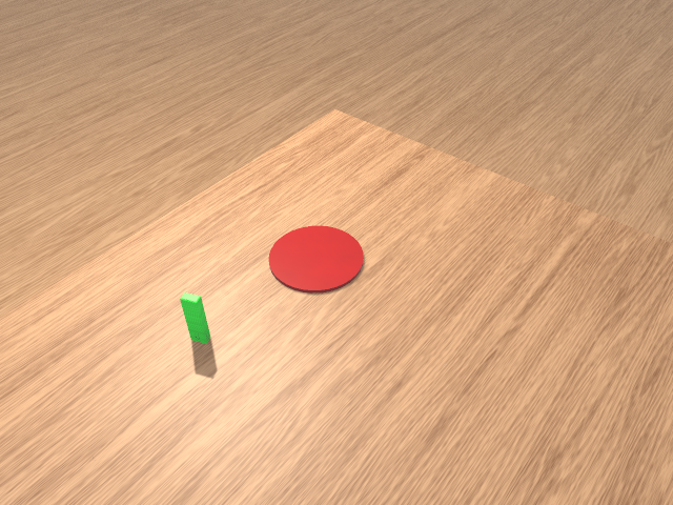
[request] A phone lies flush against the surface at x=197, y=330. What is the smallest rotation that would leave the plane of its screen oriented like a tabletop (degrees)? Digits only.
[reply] 90
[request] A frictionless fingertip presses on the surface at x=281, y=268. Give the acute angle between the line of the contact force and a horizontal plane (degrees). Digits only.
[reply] 90
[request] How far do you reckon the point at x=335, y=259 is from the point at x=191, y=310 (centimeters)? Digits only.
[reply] 16.5
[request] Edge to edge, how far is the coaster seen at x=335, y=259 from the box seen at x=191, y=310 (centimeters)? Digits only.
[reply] 9.0
